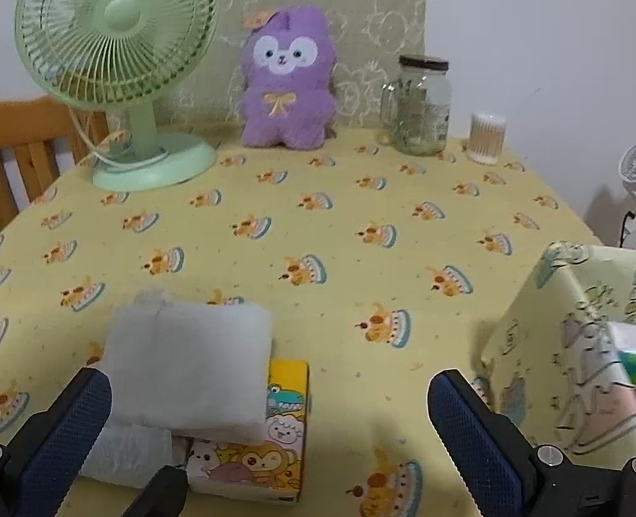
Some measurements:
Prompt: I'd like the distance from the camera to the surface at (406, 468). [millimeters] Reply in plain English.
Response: That's 170 millimetres.

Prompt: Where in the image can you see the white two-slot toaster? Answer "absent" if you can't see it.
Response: absent

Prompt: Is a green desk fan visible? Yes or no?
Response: Yes

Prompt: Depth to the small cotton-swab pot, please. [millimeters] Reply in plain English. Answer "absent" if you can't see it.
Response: It's 503 millimetres away.

